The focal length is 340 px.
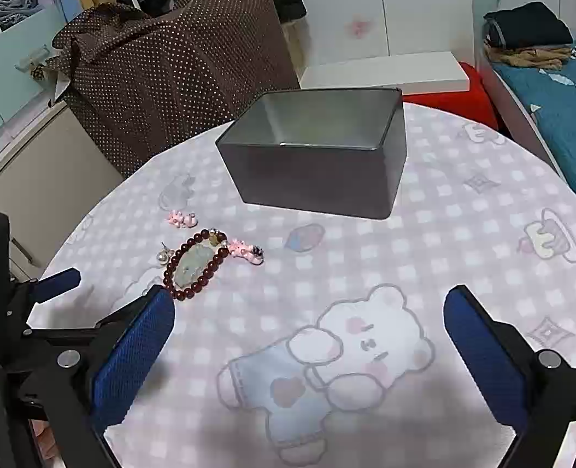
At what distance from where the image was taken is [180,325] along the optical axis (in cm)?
24.7

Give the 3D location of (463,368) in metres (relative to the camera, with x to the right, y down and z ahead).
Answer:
(0.100, 0.082, 0.167)

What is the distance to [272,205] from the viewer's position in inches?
12.03

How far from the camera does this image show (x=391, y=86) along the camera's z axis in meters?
1.043

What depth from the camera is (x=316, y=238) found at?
26.8cm

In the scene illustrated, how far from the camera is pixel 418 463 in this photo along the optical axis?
140mm

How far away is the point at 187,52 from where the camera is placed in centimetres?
62.3

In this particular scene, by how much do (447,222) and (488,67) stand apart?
1.146 metres

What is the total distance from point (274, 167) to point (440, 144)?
16.7cm

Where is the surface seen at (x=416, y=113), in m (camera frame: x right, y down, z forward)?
(0.145, -0.133, 0.343)

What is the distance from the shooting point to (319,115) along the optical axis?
0.864 feet

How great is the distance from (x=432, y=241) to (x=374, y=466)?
16.0 cm

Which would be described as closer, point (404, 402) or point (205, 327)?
point (404, 402)

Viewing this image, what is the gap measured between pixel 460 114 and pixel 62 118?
1278 mm

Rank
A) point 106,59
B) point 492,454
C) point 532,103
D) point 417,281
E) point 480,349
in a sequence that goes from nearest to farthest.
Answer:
point 480,349
point 492,454
point 417,281
point 106,59
point 532,103

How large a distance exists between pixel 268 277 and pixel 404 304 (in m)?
0.102

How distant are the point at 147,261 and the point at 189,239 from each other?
0.052m

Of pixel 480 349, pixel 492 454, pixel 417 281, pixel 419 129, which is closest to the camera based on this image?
pixel 480 349

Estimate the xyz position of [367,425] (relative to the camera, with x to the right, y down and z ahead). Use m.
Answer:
(0.042, 0.109, 0.164)

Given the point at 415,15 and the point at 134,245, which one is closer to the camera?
the point at 134,245

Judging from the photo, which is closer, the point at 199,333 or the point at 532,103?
the point at 199,333

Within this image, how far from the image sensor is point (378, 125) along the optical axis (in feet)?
0.755

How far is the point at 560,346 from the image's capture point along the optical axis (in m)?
0.148
